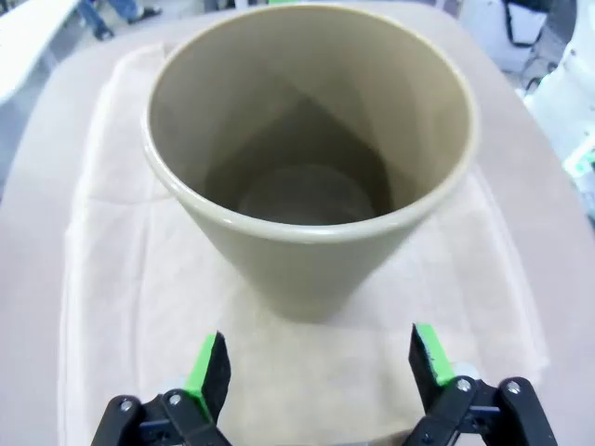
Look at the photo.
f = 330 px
* **point-to-point distance the spot at pixel <113, 44>–the spot at pixel <561, 399> (m):** 0.69
* **the spot at pixel <64, 192> depth value (m):** 0.27
* **the spot at pixel <64, 192> ↔ the spot at pixel <164, 327> distance (m):** 0.18
* **distance camera to the spot at pixel <282, 322> (m):** 0.22
* **the spot at pixel <164, 327> range from camera (m):** 0.22
* **the spot at pixel <113, 44> distance to camera (m):** 0.39
